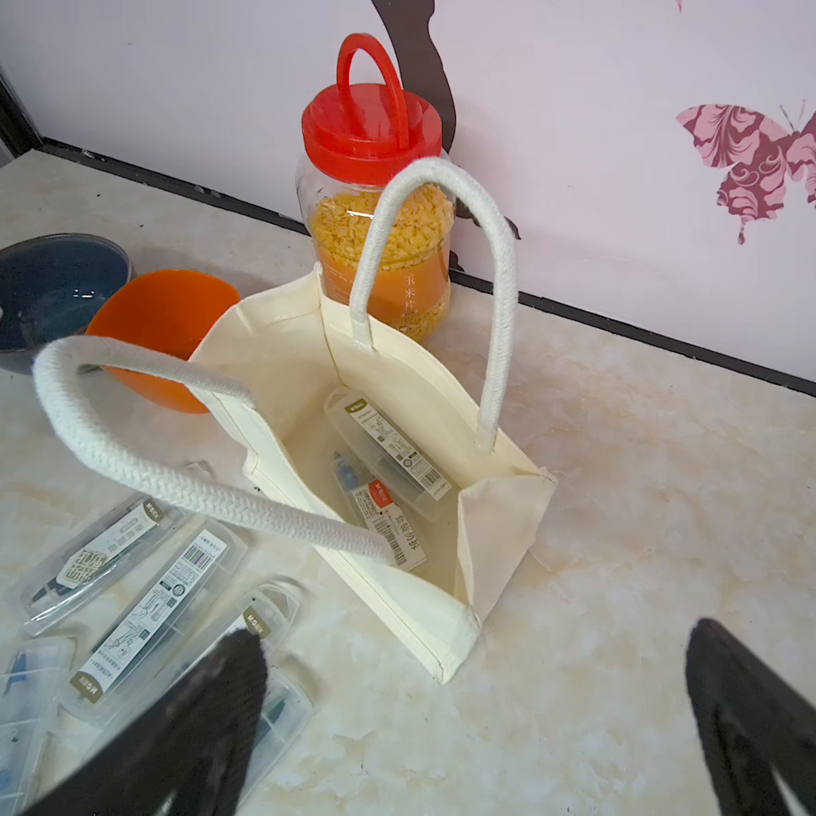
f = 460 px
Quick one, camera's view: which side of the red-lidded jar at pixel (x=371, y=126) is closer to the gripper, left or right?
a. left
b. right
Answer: b. right
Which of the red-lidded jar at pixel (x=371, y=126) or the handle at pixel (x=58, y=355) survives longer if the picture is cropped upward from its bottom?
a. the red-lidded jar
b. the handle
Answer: a. the red-lidded jar
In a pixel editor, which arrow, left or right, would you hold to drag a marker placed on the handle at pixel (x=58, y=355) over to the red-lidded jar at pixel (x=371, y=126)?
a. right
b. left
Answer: a. right
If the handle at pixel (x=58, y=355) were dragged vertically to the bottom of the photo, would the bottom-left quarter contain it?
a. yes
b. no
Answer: a. yes
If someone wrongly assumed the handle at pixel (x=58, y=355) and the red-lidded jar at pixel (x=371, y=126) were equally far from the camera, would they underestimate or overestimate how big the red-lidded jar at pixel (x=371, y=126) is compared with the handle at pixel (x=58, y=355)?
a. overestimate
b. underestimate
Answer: b. underestimate
